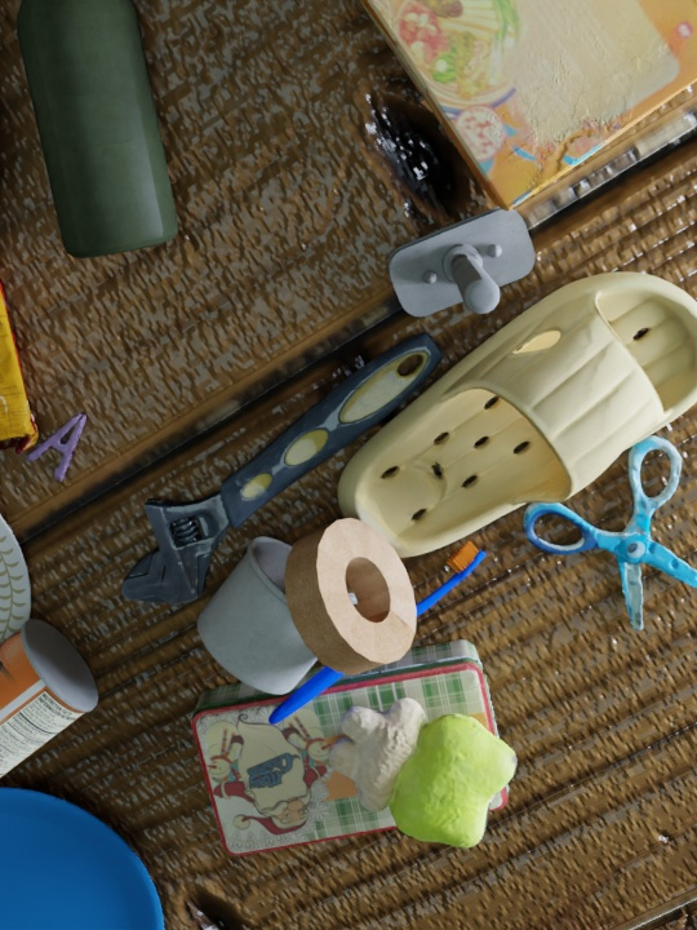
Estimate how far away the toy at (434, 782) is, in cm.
77.0
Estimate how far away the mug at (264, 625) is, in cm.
78.7
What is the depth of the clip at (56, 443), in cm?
79.6
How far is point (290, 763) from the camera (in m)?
0.796
